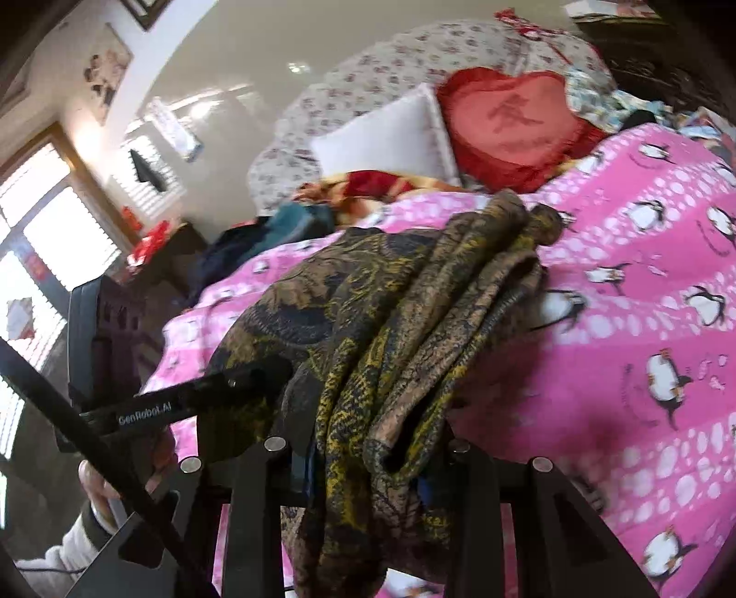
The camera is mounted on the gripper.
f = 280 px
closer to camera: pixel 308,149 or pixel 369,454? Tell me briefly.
pixel 369,454
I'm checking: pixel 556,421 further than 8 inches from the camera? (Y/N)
N
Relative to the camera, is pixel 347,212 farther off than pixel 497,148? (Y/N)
Y
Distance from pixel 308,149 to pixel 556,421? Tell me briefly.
Estimated: 38.3 inches.
